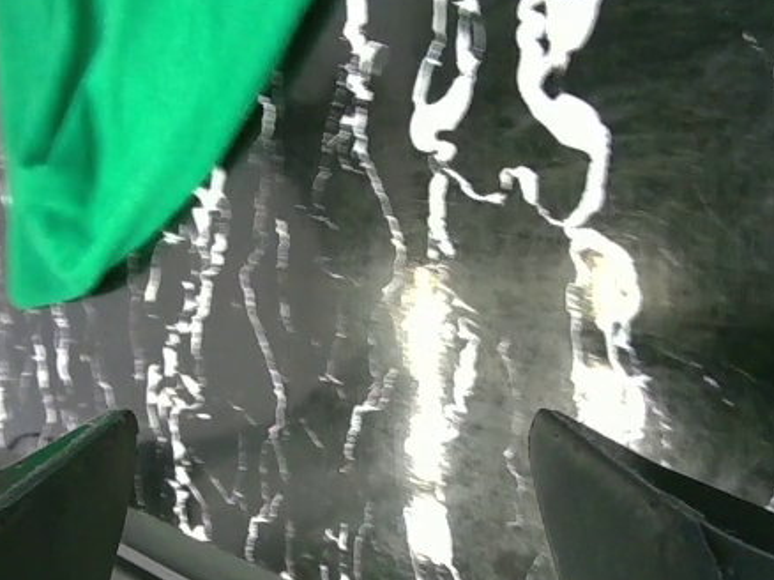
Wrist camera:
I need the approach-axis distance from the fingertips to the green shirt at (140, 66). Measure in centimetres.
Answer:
~21.0 centimetres
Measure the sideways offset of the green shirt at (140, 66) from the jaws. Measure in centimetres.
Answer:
left: 8.6 centimetres
